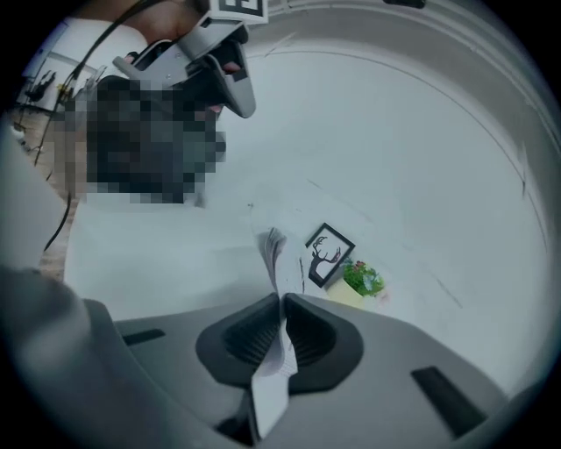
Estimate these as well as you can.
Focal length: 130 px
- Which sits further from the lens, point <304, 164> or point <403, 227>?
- point <304, 164>
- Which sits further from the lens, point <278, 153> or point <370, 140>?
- point <278, 153>
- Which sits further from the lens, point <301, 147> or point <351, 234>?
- point <301, 147>
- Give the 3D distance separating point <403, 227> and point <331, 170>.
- approximately 378 mm
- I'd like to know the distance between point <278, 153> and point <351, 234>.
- approximately 530 mm
